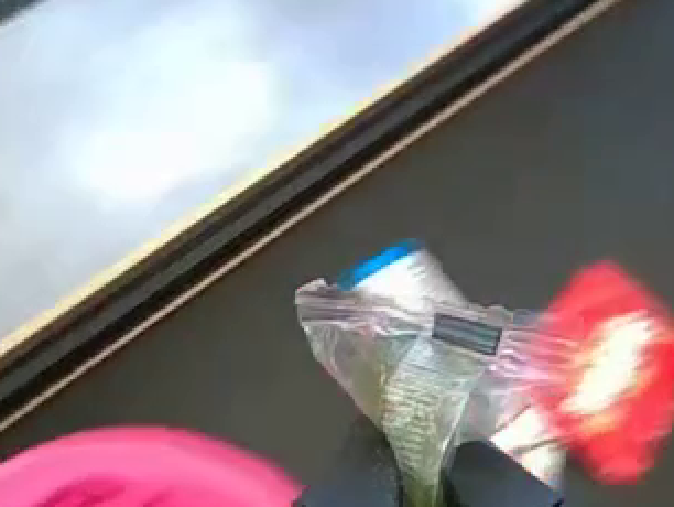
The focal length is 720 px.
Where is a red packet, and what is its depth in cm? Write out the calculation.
Location: (613, 397)
Endpoints: (549, 323), (670, 426)
Apparent span = √((670 - 549)² + (426 - 323)²) = 159 px
Actual span ≈ 7.4 cm
Distance from the camera = focal length × actual span / apparent span = 720 × 7.4 / 159 = 33.5 cm
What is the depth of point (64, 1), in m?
1.621
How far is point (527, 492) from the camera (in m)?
0.076
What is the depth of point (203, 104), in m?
1.493
